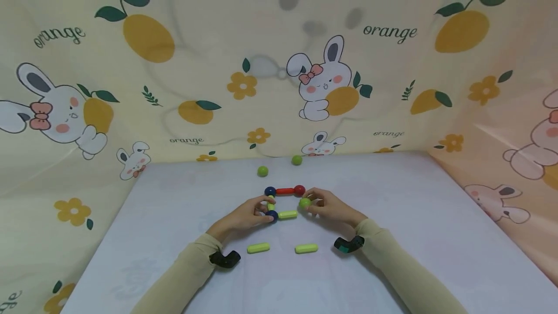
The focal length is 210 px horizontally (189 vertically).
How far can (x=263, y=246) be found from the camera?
490mm

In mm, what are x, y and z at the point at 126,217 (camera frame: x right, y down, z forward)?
(-391, 179, 553)

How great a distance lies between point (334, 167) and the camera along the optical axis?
2.380 feet

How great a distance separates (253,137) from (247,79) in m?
0.212

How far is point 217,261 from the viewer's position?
1.427 feet

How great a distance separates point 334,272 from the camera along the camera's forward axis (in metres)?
0.449

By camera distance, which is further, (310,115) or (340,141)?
(340,141)

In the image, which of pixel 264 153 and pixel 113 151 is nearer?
pixel 113 151

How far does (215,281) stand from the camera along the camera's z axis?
44.2 centimetres

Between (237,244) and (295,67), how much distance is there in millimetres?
472

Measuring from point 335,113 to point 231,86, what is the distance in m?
0.279

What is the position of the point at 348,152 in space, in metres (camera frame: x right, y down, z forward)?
(0.264, -0.017, 0.742)

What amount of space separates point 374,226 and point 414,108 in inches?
15.03

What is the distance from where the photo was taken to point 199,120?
549 millimetres

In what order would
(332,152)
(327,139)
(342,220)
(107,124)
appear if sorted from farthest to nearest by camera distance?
(332,152), (327,139), (107,124), (342,220)

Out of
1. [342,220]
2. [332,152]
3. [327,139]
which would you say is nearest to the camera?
[342,220]

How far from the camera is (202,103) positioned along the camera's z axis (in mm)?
509

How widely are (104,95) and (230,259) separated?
1.643 ft

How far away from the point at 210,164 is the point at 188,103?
0.275 metres

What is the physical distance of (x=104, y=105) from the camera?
49.3 cm

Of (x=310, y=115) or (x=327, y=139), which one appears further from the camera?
(x=327, y=139)

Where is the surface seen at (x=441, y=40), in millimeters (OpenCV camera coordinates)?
(340, -263, 424)

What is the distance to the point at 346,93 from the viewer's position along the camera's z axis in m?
0.515
